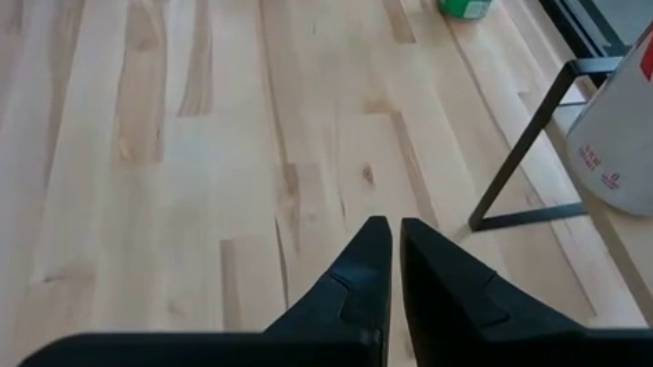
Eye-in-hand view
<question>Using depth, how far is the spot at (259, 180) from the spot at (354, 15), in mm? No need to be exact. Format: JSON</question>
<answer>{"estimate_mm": 244}</answer>
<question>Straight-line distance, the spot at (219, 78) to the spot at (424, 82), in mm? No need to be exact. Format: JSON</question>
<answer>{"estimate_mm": 206}</answer>
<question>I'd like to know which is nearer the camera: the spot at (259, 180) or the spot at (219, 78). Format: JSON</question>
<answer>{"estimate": "spot at (259, 180)"}</answer>
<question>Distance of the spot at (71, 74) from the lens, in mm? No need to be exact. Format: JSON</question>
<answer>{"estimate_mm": 442}</answer>
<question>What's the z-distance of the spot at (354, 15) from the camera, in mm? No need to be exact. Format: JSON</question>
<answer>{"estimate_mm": 511}</answer>
